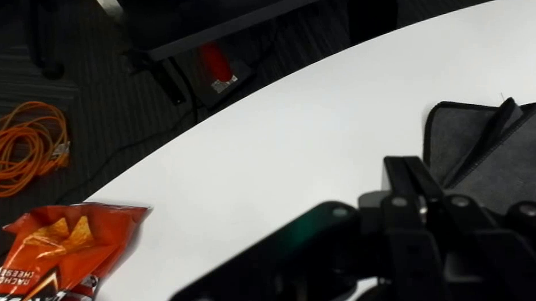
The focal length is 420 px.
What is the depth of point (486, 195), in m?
0.35
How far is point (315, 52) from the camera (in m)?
1.40
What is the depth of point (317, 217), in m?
0.12
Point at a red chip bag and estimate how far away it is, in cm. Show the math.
Location: (53, 266)
Edge pixels: (9, 251), (94, 298)
Apparent size = √((94 - 9)² + (298 - 251)²) = 97 px
True size ≈ 8.3 cm
Depth = focal length · true size / apparent size = 420 · 8.3 / 97 = 35.9 cm
